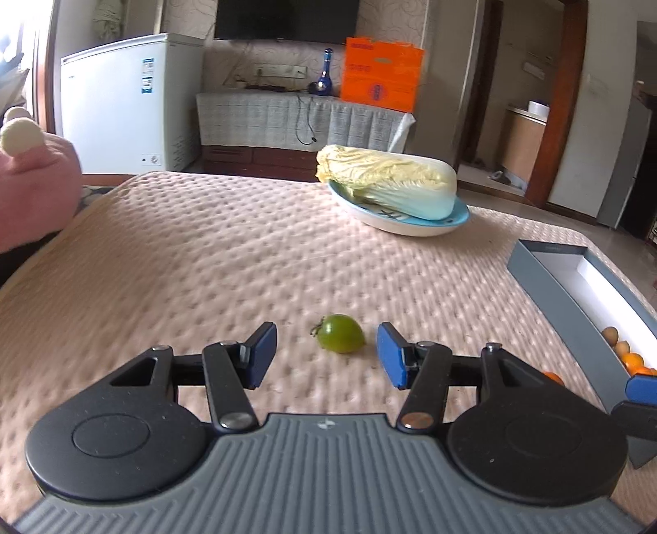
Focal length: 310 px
Question: What's the distance from my viewpoint to the surface at (x=316, y=115) in inches? Just the number.
Answer: 60.0

Question: Do you think the smooth round green fruit at (x=340, y=338) or the surface at (x=282, y=250) is closer to the camera?
Answer: smooth round green fruit at (x=340, y=338)

Question: Please tell me the depth of the surface at (x=359, y=200) as seen from the camera. I need it in inches. Just the number.
Answer: 16.3

Question: How far back from the lens is the dimpled cloth at (x=205, y=255) in inches? Just the number.
Answer: 11.3

Question: Pick the farther one: the surface at (x=549, y=359) or the surface at (x=480, y=30).
Answer: surface at (x=480, y=30)

